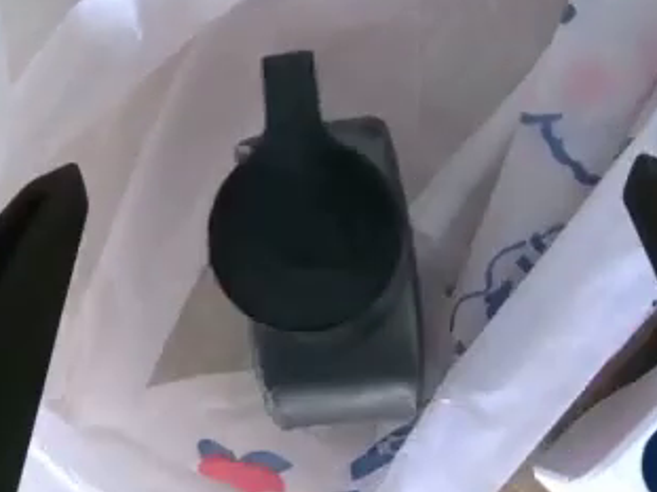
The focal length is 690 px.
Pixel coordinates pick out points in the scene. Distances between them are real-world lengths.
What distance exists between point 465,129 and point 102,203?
12.1cm

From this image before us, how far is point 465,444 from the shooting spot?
15.5cm

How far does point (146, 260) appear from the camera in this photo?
0.23 m

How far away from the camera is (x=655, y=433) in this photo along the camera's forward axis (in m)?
0.16

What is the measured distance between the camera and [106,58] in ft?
0.70

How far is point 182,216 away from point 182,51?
0.182 feet

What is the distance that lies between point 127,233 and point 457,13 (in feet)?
0.43

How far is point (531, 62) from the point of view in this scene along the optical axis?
0.22m

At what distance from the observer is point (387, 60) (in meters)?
0.23

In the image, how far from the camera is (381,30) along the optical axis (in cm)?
23.4

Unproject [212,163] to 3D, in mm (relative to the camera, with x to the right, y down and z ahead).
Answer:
(-39, -28, 231)

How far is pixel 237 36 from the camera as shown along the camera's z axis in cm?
22.9

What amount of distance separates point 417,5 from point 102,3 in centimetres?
10.3

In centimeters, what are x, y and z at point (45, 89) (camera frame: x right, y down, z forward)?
(-8.8, -4.9, 20.8)

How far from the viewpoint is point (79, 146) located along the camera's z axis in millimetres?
224

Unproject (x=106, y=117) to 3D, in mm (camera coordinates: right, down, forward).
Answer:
(-73, -43, 223)
